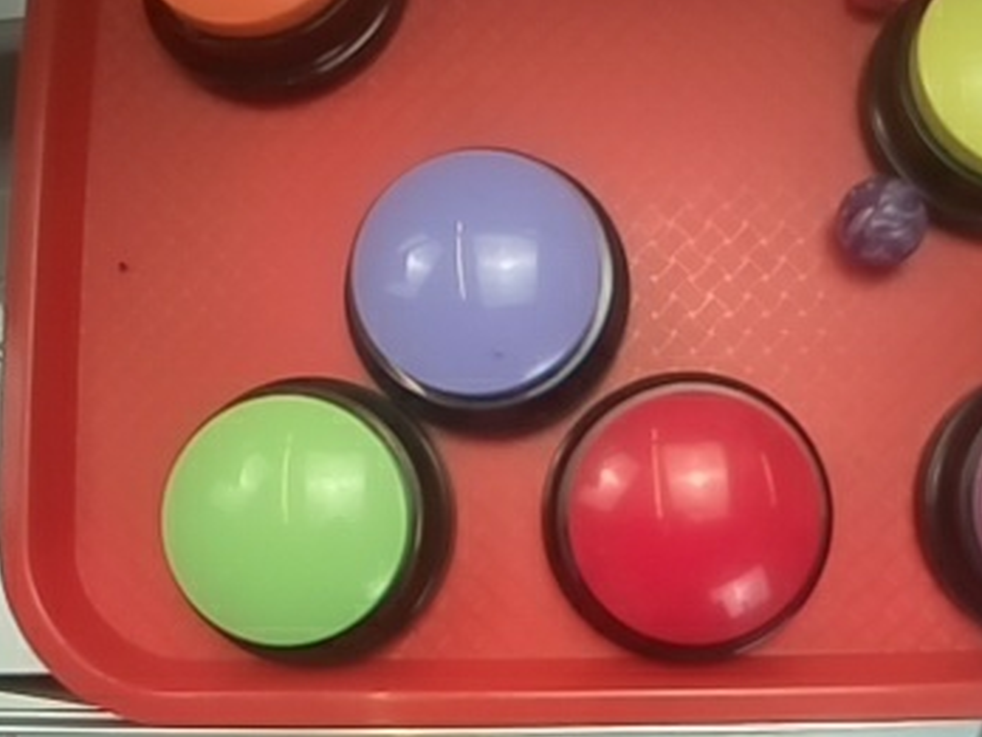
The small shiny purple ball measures 2.8 cm across.
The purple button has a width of 7.6 cm.
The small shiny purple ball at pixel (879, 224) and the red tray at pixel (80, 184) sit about 25.4 cm from each other.
